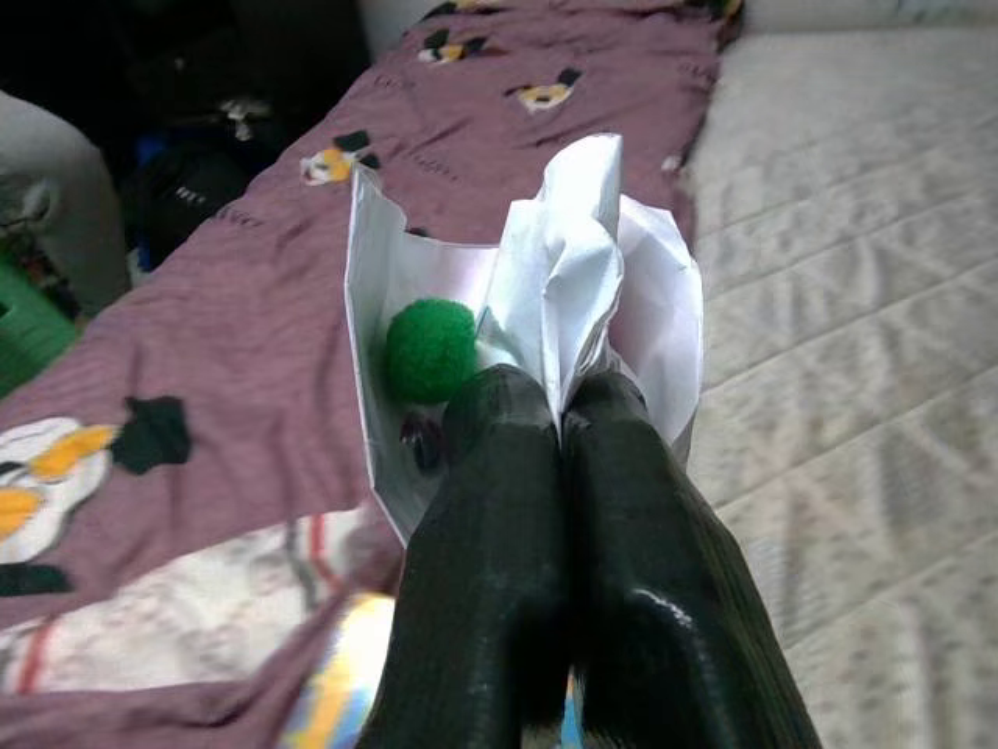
teleop here, will the green pom-pom fit between the pads at 0.029 meters open?
Yes
Give the depth of the green pom-pom relative to the camera. I need it in meters. Roughly is fine.
Around 0.10 meters.
